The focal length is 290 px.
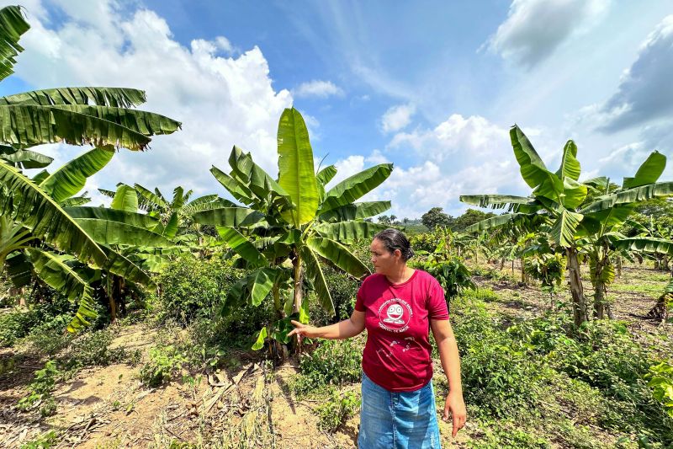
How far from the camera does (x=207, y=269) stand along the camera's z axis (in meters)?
8.55

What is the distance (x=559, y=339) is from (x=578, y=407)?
61.7 inches

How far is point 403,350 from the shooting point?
216cm

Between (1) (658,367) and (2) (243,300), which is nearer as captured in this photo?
(1) (658,367)

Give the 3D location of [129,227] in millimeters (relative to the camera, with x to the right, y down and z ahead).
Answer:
(-3212, 39, 4461)

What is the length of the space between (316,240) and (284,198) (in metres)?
1.02

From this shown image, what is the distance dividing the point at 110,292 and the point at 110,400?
12.4 feet

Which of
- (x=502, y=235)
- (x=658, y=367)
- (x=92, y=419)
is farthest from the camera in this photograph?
(x=502, y=235)

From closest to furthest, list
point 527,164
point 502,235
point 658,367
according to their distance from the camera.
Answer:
point 658,367
point 527,164
point 502,235

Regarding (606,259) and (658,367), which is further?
(606,259)

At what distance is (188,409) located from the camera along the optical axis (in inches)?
167

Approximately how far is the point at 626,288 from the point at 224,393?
16.4m

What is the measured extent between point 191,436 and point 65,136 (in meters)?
4.02

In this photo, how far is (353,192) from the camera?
5.14 metres

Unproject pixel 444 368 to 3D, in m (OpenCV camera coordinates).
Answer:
(0.80, 1.06, 2.11)

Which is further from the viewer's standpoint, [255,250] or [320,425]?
[255,250]

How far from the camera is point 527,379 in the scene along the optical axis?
4.09 m

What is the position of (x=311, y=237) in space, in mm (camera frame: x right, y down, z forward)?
(-452, 245, 5223)

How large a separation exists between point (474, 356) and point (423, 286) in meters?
3.04

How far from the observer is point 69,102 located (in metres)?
4.04

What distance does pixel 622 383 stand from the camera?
4047mm

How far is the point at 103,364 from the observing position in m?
5.78

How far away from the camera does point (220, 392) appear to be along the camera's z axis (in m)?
4.57
